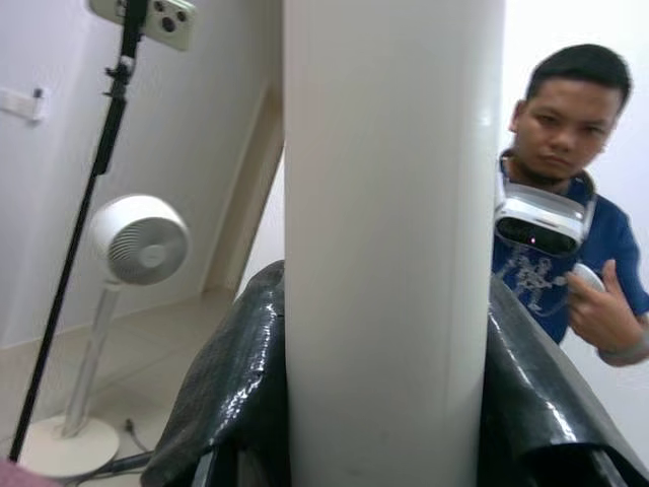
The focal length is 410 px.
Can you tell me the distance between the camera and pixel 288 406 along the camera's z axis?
62 millimetres

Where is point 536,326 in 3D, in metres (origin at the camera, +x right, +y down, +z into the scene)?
(0.033, 0.013, 0.065)

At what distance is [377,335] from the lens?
0.06 metres

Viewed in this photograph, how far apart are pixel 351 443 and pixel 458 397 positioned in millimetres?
17

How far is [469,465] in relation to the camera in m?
0.06

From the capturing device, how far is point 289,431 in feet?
0.20

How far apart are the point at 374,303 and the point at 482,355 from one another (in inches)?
0.73

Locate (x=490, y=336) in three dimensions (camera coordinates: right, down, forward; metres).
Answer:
(0.025, 0.014, 0.062)

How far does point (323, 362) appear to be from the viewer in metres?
0.06

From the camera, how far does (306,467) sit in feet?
0.21

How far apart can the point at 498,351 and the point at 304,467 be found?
34mm

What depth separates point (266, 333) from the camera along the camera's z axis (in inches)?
2.48

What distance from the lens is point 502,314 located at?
6.6 cm

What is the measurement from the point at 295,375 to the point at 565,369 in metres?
0.04

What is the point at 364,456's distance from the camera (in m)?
0.06

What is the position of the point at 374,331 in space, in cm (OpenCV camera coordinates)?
(0.6, 1.2, 5.5)

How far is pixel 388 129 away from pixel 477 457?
0.164 feet

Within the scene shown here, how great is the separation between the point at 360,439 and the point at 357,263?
26 millimetres
